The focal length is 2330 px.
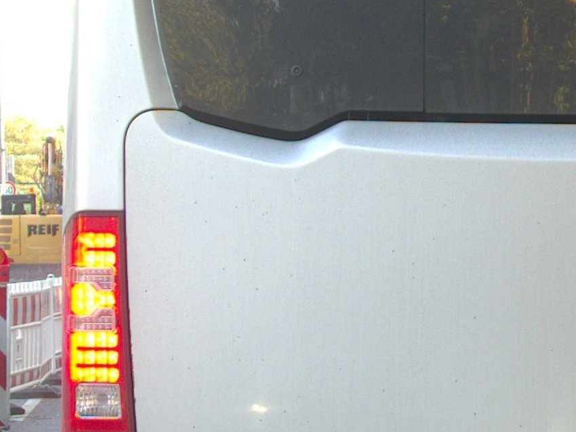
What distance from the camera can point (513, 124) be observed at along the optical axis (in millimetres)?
5666

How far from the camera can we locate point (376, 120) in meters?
5.68

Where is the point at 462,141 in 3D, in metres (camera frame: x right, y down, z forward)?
(0.43, -0.18, 5.72)

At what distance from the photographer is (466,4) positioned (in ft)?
18.8

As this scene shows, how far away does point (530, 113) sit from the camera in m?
5.70

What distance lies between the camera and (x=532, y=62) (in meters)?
5.67

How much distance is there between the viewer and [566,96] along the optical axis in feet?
18.5

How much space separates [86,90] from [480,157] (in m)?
0.98

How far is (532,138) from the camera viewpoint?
18.5 ft

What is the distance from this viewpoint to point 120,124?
5.77 metres

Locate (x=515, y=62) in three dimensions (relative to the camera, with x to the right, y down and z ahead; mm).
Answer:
(553, -372, 5671)

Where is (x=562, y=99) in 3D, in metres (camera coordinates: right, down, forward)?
(0.67, -0.29, 5.71)

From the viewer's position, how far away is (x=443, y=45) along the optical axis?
5674 millimetres

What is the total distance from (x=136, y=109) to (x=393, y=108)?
0.64 metres

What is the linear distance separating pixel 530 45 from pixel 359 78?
42cm
